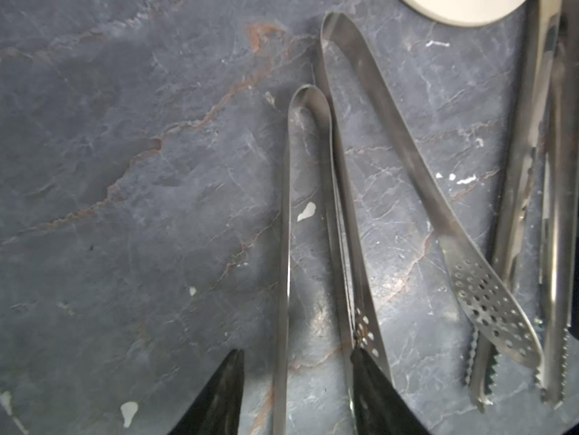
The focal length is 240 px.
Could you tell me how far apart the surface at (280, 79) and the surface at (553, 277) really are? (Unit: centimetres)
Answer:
Roughly 19.6 cm.
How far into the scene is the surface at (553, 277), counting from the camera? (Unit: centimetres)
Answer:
Depth: 14.5 cm.
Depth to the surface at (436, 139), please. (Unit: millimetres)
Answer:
Roughly 136 mm.
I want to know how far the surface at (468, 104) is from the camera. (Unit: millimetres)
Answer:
Roughly 140 mm.
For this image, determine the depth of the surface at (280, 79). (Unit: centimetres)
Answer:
About 12.0 cm from the camera.
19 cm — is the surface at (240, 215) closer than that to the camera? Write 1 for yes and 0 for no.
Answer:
1
